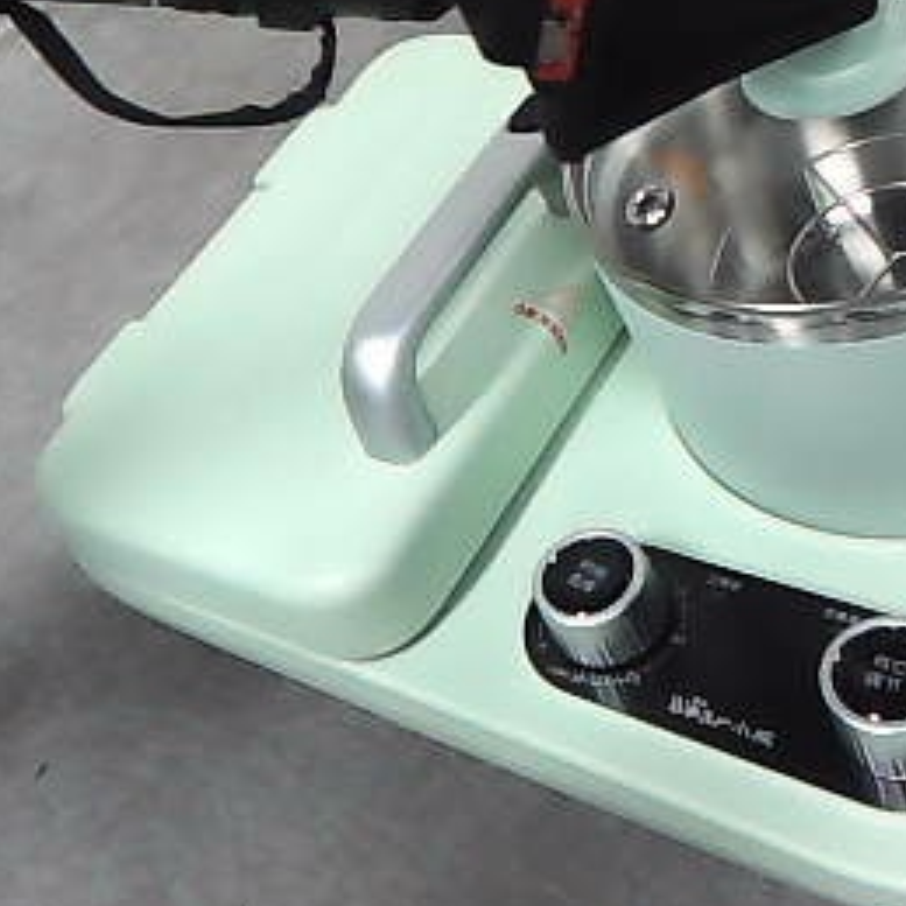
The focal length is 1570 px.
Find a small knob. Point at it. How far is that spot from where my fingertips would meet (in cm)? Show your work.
Where the fingertips would meet: pixel (411, 657), depth ≈ 12.3 cm
Small knob: pixel (599, 596), depth ≈ 42.7 cm
Forward = object depth − fingertip depth = 42.7 − 12.3 = 30.4 cm
Right of the fingertips ≈ 5.3 cm
Down from the fingertips ≈ 5.7 cm
Distance = √(forward² + right² + down²) = √(30.4² + 5.3² + 5.7²) = 31.4 cm
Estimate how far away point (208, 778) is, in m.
0.526
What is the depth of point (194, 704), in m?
0.552
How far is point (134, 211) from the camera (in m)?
0.802
